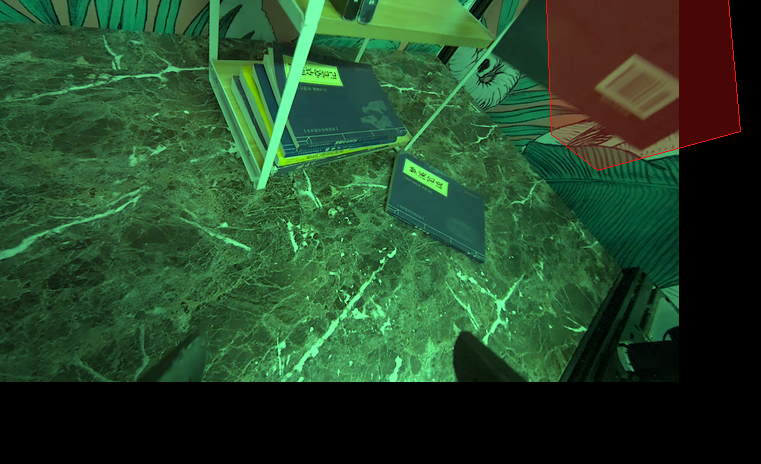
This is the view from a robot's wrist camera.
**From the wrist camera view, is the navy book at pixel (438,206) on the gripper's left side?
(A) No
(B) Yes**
A

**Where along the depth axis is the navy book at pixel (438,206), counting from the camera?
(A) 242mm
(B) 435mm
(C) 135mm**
B

